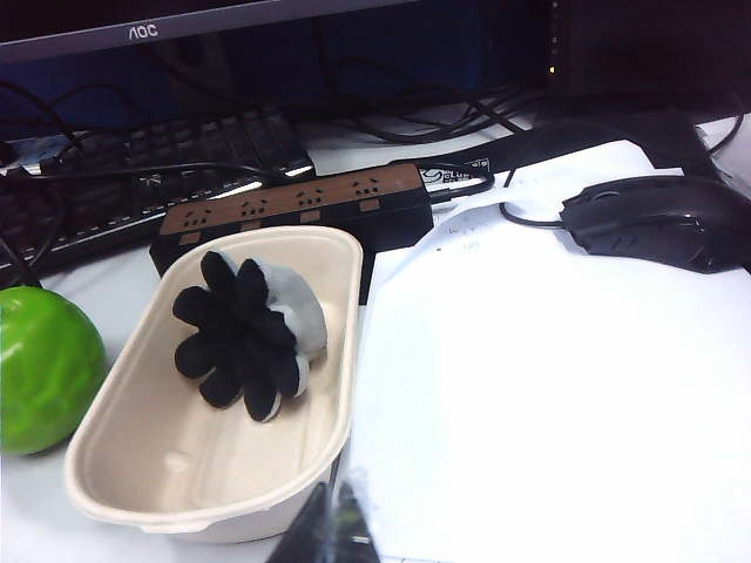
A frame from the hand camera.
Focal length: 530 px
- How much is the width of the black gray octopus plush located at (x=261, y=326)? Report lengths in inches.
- 3.0 inches
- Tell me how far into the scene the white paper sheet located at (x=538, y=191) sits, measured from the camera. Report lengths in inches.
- 15.8 inches
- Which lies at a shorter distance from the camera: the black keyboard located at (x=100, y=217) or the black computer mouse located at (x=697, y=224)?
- The black computer mouse
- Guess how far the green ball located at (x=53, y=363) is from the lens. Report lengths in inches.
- 9.8 inches
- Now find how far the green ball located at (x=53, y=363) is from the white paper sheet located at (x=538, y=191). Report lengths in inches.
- 12.8 inches
